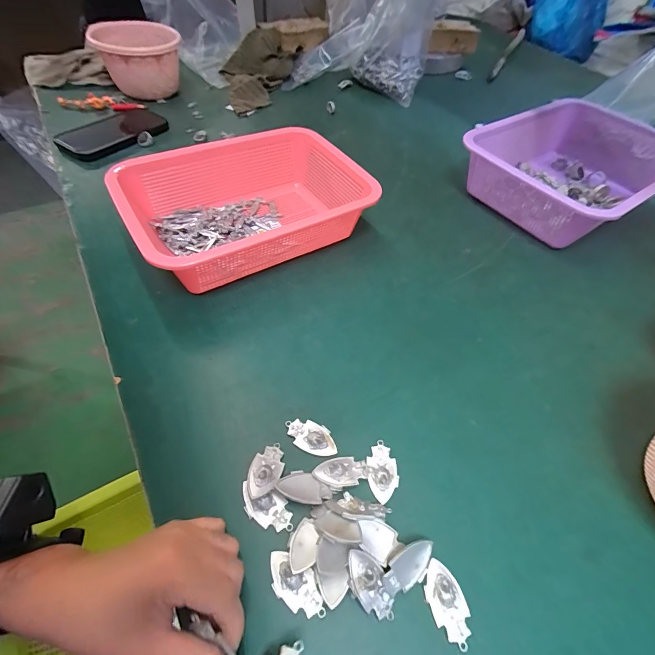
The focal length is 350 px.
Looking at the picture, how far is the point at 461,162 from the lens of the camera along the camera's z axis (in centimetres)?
60.5

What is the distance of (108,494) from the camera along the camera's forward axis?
0.30 m

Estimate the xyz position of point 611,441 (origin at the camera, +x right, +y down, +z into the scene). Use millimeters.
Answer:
(252, 101, 309)

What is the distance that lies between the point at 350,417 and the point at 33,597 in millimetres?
223

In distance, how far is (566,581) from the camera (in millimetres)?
245

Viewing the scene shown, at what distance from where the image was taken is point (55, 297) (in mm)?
1201

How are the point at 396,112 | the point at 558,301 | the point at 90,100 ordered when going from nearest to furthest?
the point at 558,301, the point at 90,100, the point at 396,112

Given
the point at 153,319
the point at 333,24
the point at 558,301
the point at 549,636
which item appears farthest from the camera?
the point at 333,24

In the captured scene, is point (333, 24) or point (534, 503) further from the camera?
point (333, 24)

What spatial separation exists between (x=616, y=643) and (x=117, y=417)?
1.05 m

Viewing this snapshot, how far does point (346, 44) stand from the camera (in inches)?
29.82

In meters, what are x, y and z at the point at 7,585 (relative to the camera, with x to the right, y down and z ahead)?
(-0.175, 0.141, 0.190)

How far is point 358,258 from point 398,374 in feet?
0.56

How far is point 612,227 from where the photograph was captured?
51.0 centimetres

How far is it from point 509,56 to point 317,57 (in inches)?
20.01

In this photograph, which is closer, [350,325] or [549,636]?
[549,636]

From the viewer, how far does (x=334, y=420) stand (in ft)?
1.00

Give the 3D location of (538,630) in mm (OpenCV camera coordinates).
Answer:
(138, 198, 227)

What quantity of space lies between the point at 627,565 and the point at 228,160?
0.55 m

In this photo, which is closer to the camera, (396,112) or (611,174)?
(611,174)

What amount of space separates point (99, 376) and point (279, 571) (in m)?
1.03

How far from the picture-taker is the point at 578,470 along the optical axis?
29.3 cm

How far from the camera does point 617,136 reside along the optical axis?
0.61m
